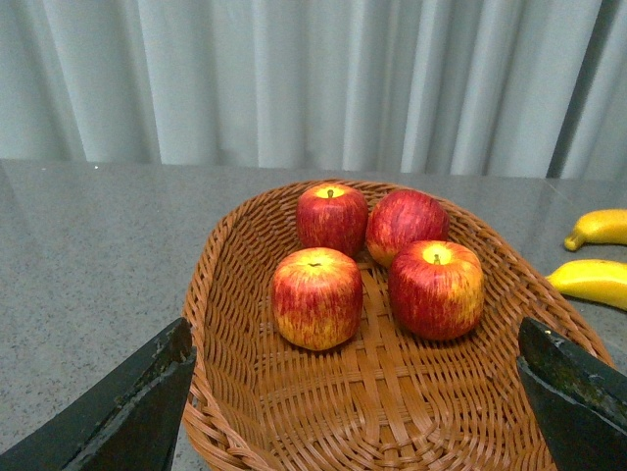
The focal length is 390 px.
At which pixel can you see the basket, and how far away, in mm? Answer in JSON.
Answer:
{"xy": [372, 413], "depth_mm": 239}

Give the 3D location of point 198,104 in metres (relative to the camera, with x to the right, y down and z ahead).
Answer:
(-0.183, -0.218, 0.620)

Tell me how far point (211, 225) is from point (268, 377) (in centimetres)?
25.4

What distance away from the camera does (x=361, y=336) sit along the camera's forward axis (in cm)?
29.7

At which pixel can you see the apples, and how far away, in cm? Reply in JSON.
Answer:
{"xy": [315, 297], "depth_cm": 25.0}

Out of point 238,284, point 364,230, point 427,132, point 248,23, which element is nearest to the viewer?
point 238,284

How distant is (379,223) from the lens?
33.0cm

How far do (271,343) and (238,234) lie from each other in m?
0.106

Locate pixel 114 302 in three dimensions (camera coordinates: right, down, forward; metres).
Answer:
(-0.175, 0.054, 0.342)

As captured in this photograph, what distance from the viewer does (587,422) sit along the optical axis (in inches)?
2.93

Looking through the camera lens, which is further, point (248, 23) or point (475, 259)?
point (248, 23)

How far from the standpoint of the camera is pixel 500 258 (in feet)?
1.008

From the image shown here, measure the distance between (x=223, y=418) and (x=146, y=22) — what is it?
1.886ft

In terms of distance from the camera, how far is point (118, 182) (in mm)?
592

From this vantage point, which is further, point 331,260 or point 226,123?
point 226,123

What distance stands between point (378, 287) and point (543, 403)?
0.864ft

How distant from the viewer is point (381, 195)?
1.333ft

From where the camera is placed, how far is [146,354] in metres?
0.081

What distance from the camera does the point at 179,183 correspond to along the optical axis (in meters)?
0.586
